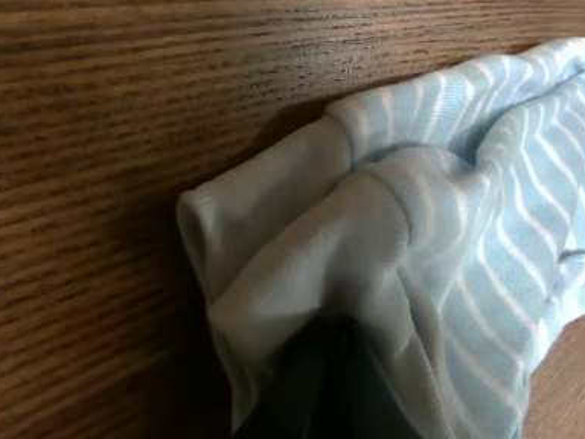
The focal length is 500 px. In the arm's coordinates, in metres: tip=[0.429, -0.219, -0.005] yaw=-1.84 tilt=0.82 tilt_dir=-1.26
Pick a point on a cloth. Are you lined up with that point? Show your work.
Cloth: at (486, 226)
Where the gripper would land if lowered straight down: (300, 328)
Offset right in the image ≈ 0.049 m
Offset up in the image ≈ 0.018 m
Image right, in the arm's axes = (cos(yaw), sin(yaw)) = (cos(-1.84), sin(-1.84)) = (-0.266, -0.964)
Image up, in the arm's axes = (-sin(yaw), cos(yaw)) = (0.964, -0.266)
Move = offset right · image right + offset up · image up = 0.049 · (-0.266, -0.964) + 0.018 · (0.964, -0.266) = (0.004, -0.052) m
New position = tip + move = (0.429, -0.219) + (0.004, -0.052) = (0.433, -0.271) m
Distance to move = √(0.004² + (-0.052)²) = 0.052 m
Lined up (within 0.02 m)? 0.052 ≥ 0.02, so no
